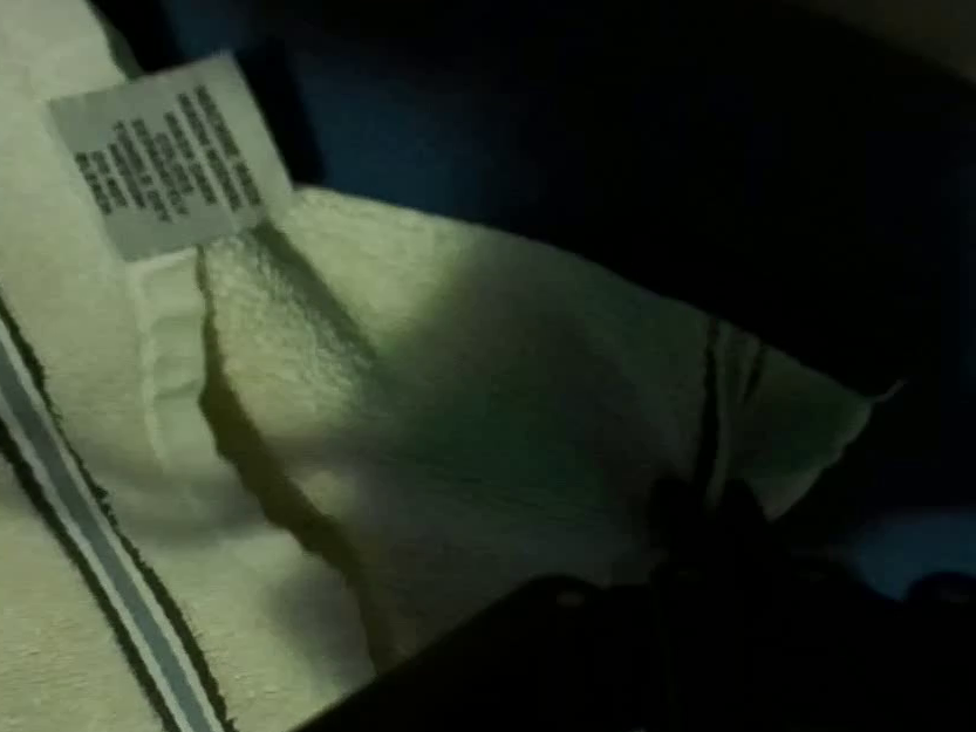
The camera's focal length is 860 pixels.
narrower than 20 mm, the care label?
no
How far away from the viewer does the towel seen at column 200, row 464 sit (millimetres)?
181 mm
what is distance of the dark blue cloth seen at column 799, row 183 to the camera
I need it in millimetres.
168 mm
